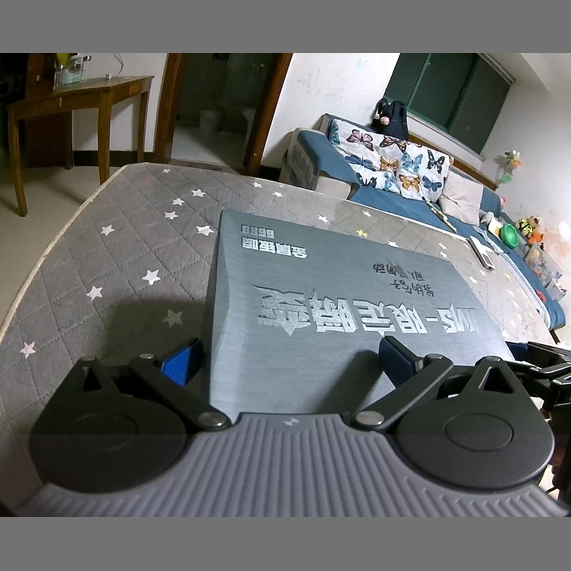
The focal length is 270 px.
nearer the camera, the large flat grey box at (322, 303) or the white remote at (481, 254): The large flat grey box
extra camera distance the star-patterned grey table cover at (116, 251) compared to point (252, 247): 5.7 inches
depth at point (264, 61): 96.2 inches
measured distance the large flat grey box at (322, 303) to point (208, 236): 11.0 inches
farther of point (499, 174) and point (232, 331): Point (499, 174)
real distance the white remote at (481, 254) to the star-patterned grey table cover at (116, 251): 35.6 inches
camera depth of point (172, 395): 2.7 inches
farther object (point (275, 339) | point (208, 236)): Point (208, 236)
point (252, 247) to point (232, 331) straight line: 2.5 inches
